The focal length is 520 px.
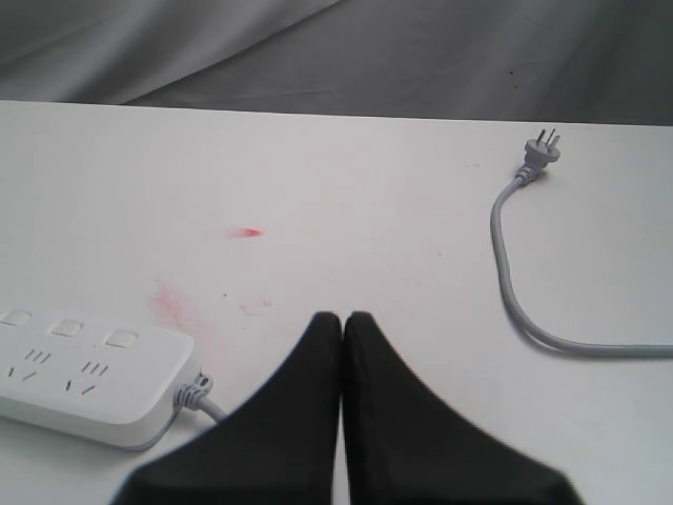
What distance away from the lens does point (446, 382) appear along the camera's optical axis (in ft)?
1.08

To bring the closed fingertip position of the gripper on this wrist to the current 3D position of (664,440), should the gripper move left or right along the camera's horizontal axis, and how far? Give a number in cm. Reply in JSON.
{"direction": "right", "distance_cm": 18.3}

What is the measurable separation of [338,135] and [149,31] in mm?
807

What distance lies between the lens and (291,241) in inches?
18.35

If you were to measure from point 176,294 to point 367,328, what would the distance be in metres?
0.33

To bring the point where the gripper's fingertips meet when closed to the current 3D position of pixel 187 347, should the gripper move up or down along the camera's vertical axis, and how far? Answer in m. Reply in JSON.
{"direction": "down", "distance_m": 0.039}

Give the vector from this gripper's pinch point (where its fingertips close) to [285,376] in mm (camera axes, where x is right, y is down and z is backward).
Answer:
(-10, -10, 34)

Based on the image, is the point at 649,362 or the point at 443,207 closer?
the point at 649,362

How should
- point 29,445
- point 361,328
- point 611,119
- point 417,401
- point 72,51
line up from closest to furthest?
point 417,401 < point 361,328 < point 29,445 < point 611,119 < point 72,51

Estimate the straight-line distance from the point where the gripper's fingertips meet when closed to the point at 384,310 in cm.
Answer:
27.0

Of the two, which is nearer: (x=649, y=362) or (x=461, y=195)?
(x=649, y=362)

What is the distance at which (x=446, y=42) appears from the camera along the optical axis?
1160 millimetres

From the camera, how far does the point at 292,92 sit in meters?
1.27

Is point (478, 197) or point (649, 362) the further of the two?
point (478, 197)

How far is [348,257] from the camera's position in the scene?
44.2 cm

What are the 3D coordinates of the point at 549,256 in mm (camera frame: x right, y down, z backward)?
(177, 21, -433)

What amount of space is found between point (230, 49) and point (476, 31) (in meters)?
0.56

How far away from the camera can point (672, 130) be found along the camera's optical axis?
61.3 centimetres

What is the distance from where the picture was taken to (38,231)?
0.50 meters

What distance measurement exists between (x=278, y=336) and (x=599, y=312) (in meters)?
0.23

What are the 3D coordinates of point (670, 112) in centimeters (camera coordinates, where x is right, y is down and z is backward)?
(72.0, -25.6, -112.6)

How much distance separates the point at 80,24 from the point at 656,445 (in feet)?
4.55

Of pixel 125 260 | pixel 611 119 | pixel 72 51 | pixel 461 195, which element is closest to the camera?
pixel 125 260

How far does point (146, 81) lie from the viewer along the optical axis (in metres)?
1.32

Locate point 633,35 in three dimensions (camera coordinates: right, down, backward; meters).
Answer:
(0.609, -0.400, -1.070)

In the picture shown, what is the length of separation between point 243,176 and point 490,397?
0.36m

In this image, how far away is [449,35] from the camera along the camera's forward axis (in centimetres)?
115.1
